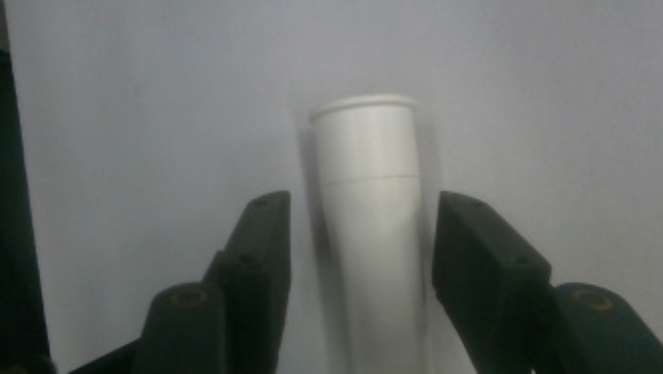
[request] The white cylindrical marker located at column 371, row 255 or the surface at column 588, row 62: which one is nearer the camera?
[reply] The white cylindrical marker located at column 371, row 255.
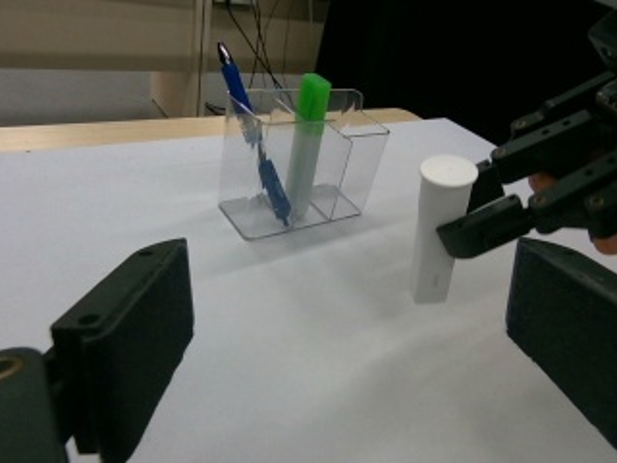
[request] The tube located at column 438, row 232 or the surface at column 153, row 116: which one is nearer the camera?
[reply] The tube located at column 438, row 232.
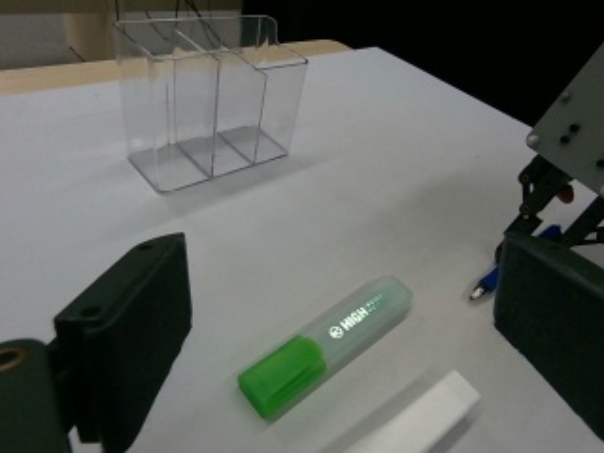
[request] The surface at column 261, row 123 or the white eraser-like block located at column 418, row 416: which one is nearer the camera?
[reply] The white eraser-like block located at column 418, row 416.
